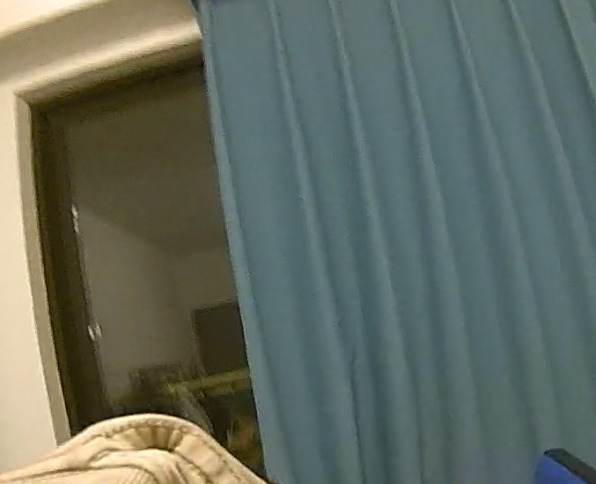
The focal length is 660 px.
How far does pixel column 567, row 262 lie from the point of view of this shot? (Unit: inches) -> 59.3 in.
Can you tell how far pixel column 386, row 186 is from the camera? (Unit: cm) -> 162.8 cm.
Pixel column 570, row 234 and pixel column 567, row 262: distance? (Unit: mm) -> 71 mm.
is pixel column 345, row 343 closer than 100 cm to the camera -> No.
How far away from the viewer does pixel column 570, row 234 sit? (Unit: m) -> 1.511 m.
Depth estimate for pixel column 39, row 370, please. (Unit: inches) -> 69.6 in.
